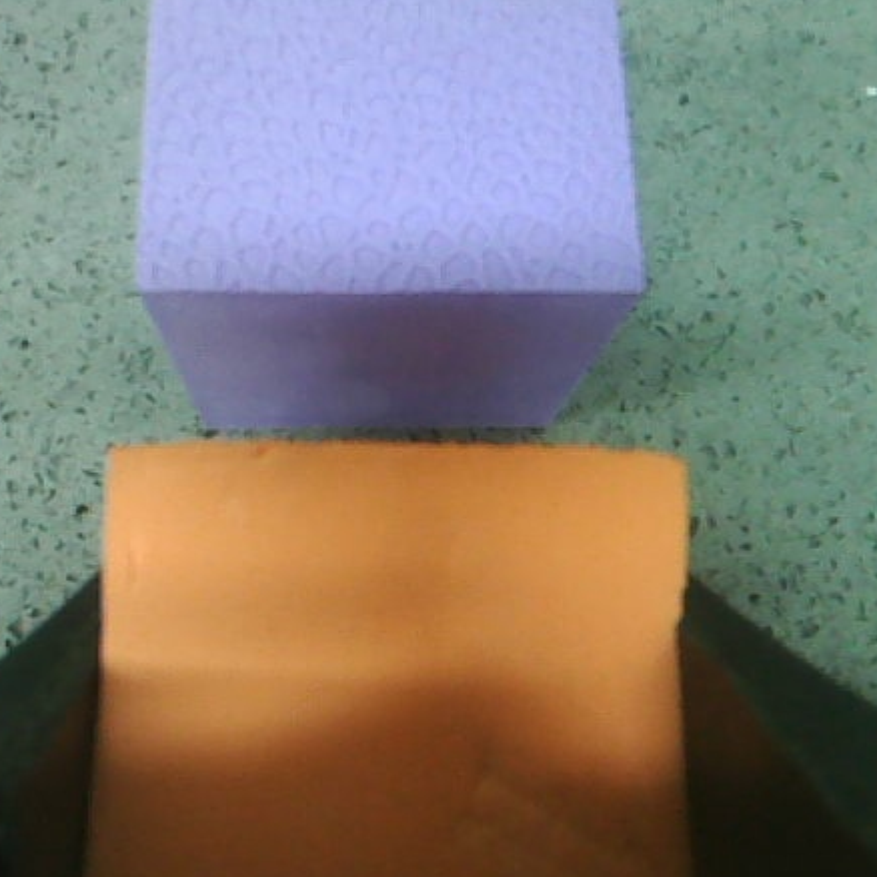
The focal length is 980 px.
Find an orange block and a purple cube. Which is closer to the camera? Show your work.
Orange block: at (393, 683), depth ≈ 9.3 cm
Purple cube: at (389, 237), depth ≈ 11.7 cm
Comparison: 9.3 < 11.7
Answer: orange block
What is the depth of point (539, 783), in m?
0.092
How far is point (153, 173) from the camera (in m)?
0.119
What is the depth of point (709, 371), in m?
0.176
